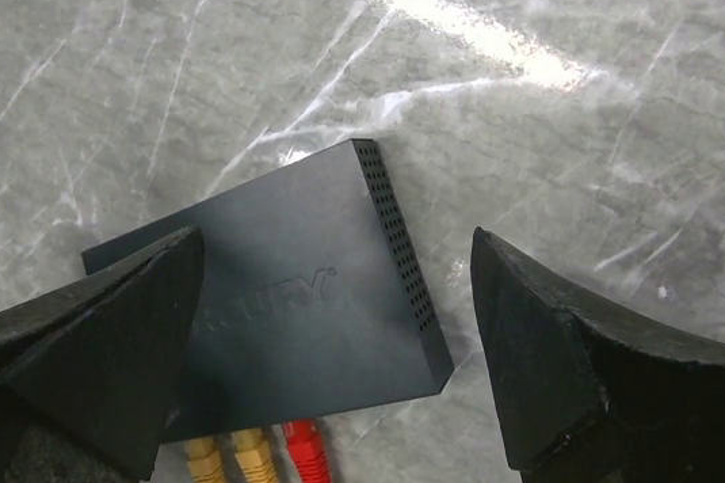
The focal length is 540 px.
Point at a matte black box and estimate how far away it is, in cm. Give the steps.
Pixel: (317, 324)
Opposite edges: (226, 192), (305, 417)
Size in pixels = √((305 - 226)² + (417 - 192)²) = 238 px
Actual size ≈ 9.7 cm
Distance = focal length × actual size / size in pixels = 540 × 9.7 / 238 = 22.0 cm
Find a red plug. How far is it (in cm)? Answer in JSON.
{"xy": [305, 444], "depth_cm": 22.5}
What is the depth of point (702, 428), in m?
0.053
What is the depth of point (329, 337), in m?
0.209
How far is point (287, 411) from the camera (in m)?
0.218
